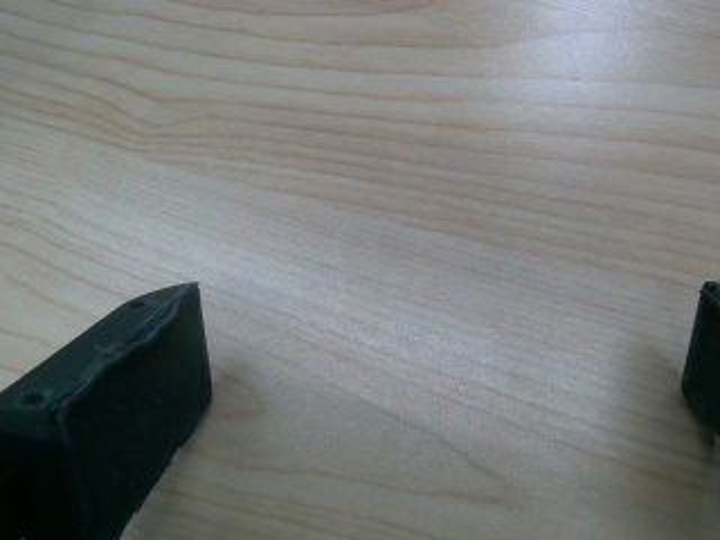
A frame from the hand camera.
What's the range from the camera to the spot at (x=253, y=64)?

143 mm, roughly.

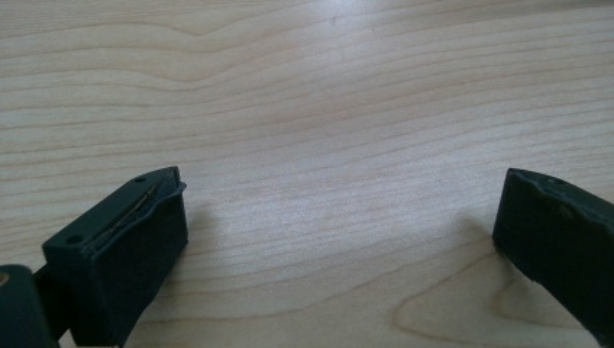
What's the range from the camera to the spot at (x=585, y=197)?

63 mm, roughly.

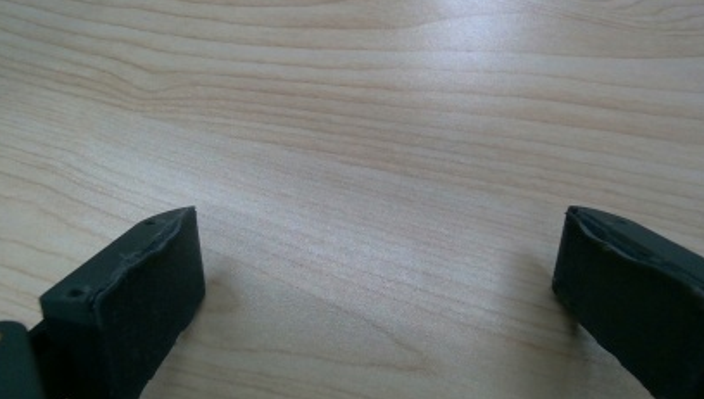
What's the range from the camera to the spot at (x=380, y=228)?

107 mm, roughly.

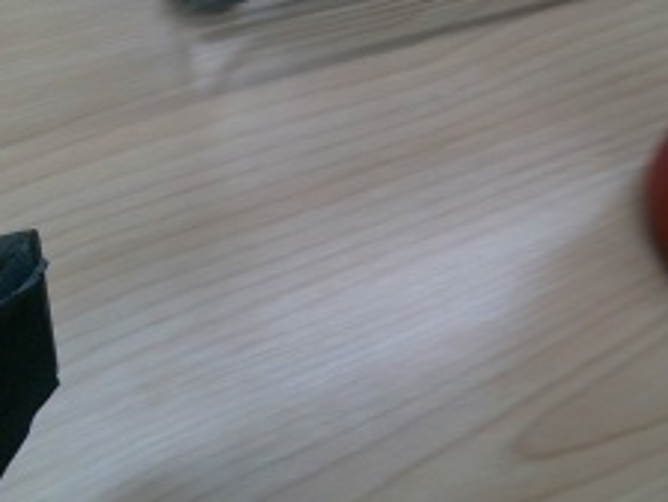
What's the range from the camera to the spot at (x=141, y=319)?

147 mm, roughly.

